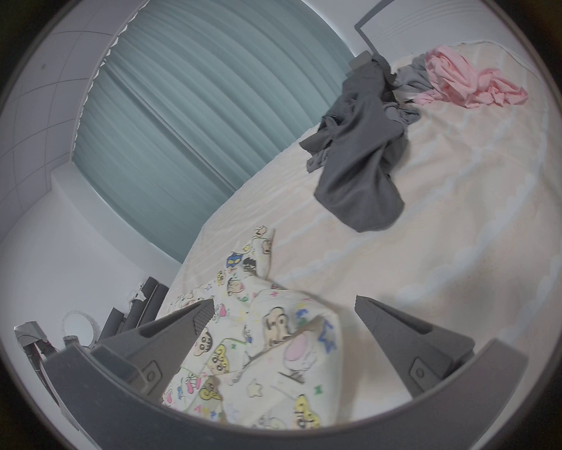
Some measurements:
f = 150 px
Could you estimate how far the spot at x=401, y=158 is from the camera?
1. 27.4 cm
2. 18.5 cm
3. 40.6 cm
2
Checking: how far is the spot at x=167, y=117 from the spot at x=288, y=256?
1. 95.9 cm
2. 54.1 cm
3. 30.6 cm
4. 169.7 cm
4
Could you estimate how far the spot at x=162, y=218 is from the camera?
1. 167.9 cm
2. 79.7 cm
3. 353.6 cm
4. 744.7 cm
1
